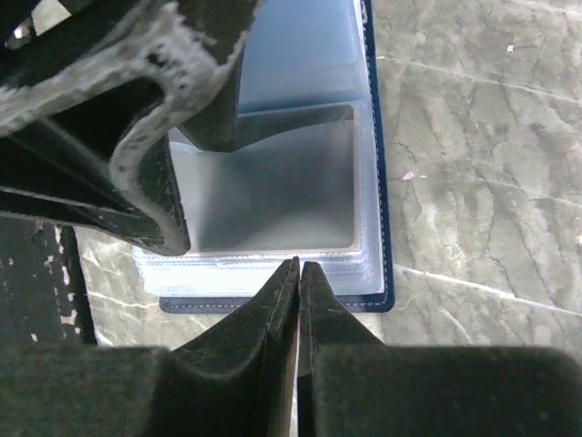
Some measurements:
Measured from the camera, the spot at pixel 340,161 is 0.165 m away.
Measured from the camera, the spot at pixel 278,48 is 0.171 m away.
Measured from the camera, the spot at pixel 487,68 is 0.166 m away.
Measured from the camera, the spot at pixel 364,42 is 0.170 m away.
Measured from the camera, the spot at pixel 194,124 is 0.173 m away.
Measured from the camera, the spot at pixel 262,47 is 0.172 m away.
